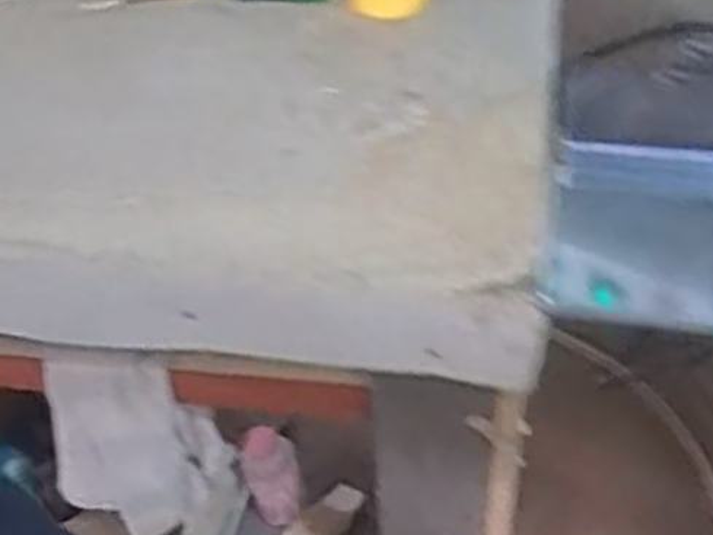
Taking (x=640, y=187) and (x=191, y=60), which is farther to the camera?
(x=191, y=60)

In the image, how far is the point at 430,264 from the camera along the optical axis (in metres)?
0.785

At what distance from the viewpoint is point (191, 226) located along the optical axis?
2.710 feet

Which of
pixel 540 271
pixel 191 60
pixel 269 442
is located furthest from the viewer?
pixel 269 442

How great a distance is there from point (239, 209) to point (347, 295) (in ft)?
0.384

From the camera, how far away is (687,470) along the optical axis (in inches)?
65.46

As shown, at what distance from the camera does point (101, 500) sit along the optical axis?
1.038 metres

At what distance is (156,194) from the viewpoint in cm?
84.2

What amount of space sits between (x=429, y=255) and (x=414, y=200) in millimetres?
50

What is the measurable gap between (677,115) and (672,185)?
0.209ft

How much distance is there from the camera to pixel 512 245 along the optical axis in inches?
30.73

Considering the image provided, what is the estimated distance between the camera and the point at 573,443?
67.53 inches

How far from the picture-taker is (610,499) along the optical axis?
5.602 ft

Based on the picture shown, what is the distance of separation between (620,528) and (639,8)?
41.16 inches

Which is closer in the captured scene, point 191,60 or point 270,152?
point 270,152

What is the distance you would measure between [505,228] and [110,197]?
0.306 meters

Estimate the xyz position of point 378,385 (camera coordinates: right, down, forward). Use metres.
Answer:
(0.017, 0.091, 0.840)

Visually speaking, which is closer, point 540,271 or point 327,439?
point 540,271

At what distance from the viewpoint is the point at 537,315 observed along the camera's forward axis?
2.468ft

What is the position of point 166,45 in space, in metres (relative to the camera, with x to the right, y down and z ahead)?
(-0.165, -0.193, 0.952)

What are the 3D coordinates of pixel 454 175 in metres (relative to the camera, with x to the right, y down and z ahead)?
(0.072, -0.068, 0.817)

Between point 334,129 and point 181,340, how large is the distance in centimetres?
20.4

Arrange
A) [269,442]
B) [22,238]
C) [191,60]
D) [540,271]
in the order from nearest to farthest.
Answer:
1. [540,271]
2. [22,238]
3. [191,60]
4. [269,442]
